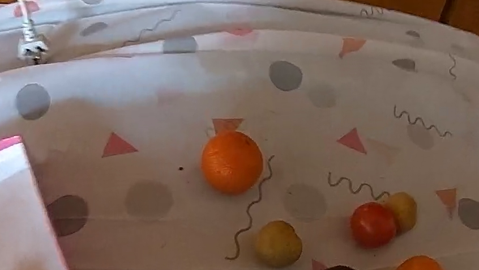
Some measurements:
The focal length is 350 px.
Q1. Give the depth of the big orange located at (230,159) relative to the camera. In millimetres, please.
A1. Roughly 207 millimetres.

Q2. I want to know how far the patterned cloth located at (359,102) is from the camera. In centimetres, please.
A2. Its depth is about 29.1 centimetres.

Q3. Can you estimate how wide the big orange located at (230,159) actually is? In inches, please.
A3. Best guess: 1.5 inches.

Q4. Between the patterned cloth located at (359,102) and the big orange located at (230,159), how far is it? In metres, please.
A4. Estimated: 0.165 metres.

